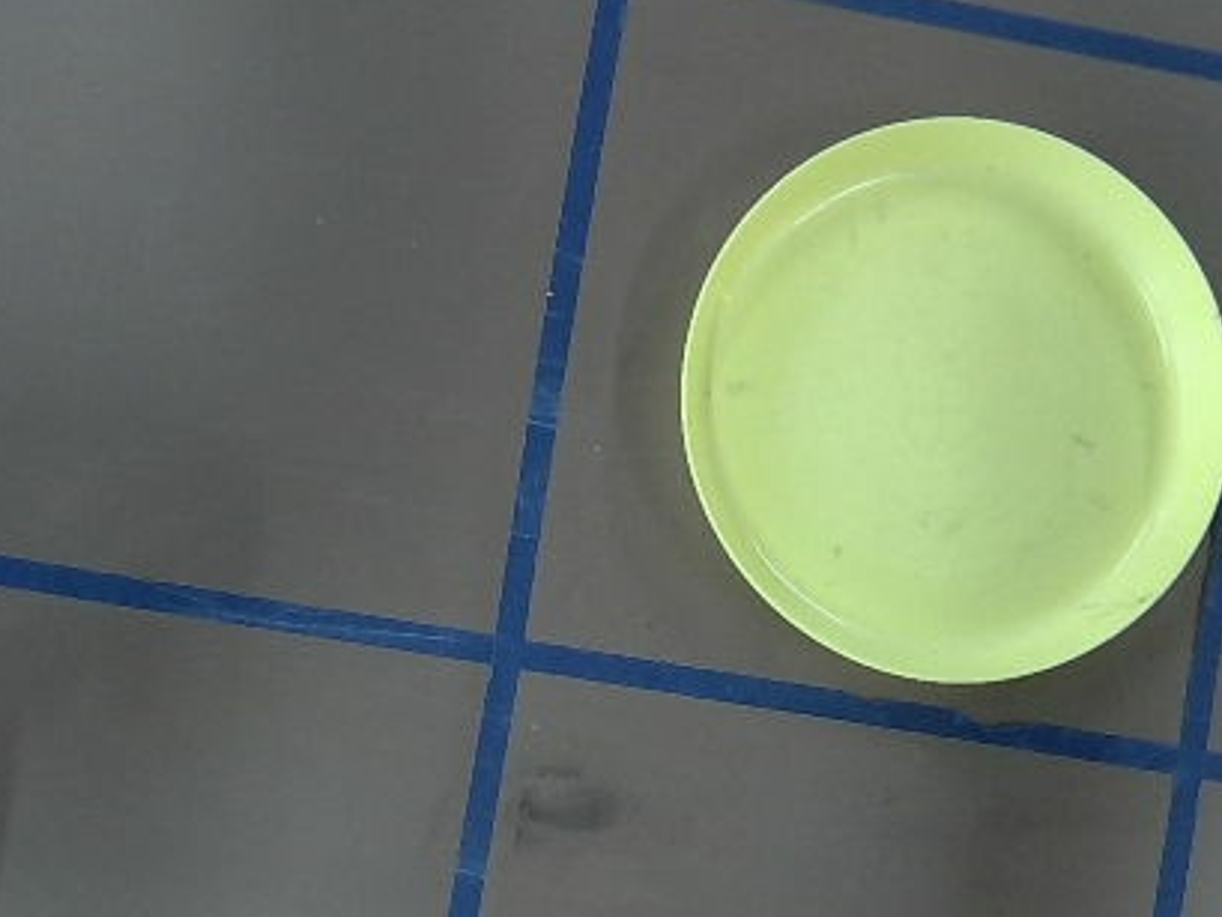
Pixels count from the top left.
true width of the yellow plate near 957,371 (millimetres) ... 184
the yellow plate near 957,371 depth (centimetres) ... 46.5
